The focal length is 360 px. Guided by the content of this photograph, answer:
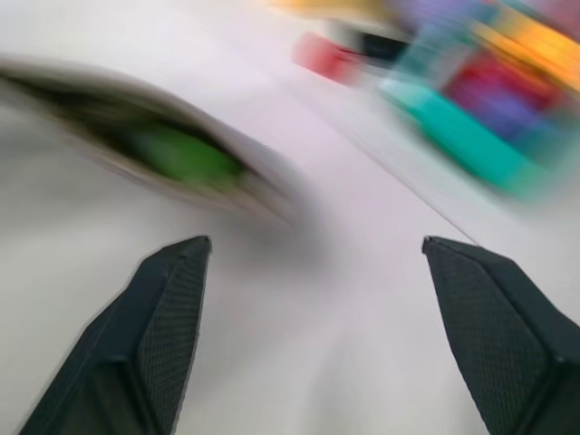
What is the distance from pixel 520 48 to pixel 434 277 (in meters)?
0.295

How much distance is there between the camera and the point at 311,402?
153mm

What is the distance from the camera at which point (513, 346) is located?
0.064 metres

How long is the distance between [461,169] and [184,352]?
0.298 metres

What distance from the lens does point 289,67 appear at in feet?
1.182

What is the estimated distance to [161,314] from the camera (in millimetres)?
65

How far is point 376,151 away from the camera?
305 mm

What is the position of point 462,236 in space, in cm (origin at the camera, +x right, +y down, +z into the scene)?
(13.0, 1.4, 26.1)

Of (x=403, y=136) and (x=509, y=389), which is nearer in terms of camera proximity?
(x=509, y=389)

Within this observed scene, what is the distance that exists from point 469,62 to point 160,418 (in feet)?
1.124

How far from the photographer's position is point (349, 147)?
11.95 inches

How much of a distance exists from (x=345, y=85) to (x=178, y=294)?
0.329 m

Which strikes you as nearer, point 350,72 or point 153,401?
point 153,401

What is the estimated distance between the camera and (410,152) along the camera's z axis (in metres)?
0.312

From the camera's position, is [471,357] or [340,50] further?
[340,50]

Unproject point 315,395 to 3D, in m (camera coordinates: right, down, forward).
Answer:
(0.013, 0.078, 0.156)

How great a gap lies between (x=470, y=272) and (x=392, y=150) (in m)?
0.247

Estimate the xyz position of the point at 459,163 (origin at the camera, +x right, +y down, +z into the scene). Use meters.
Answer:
(0.152, -0.047, 0.312)

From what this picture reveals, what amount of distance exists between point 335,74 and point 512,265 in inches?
12.94

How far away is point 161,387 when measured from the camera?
6.5cm

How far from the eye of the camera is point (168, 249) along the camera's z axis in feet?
0.289
